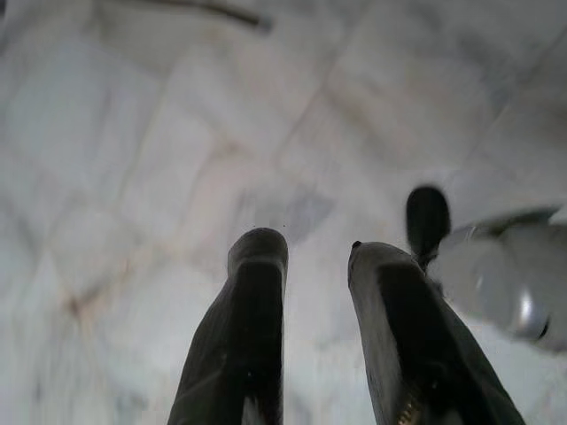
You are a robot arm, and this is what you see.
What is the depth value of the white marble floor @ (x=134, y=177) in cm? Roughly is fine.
The white marble floor @ (x=134, y=177) is at a depth of 77 centimetres.
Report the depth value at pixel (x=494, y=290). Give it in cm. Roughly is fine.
In this image, the depth of pixel (x=494, y=290) is roughly 25 centimetres.
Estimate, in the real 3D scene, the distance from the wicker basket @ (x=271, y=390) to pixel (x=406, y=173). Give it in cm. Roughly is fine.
I'd need a view that shows the wicker basket, and this one doesn't.
